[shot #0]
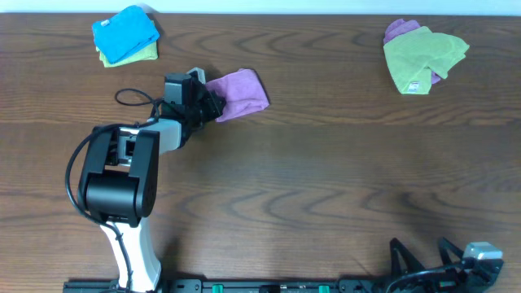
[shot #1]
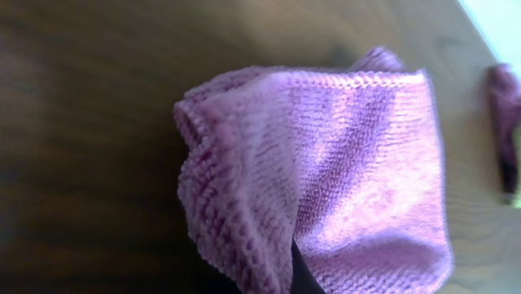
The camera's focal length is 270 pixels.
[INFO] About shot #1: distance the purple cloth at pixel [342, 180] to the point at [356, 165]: 0.4 inches
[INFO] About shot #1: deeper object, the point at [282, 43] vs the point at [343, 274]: the point at [282, 43]
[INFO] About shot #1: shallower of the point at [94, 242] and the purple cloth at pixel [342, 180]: the point at [94, 242]
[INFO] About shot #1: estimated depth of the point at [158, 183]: 3.3 inches
